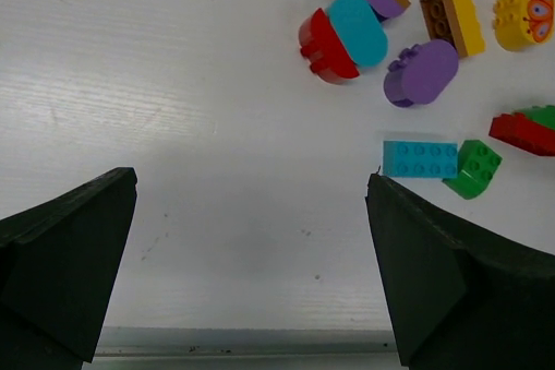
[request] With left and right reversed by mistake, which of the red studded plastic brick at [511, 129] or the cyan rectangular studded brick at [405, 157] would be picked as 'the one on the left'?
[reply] The red studded plastic brick.
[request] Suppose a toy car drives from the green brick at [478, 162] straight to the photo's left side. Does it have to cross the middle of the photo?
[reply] Yes.
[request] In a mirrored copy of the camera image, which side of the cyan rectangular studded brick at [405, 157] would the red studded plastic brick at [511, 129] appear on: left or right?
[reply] Left.
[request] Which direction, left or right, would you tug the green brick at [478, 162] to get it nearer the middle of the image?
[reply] Left.
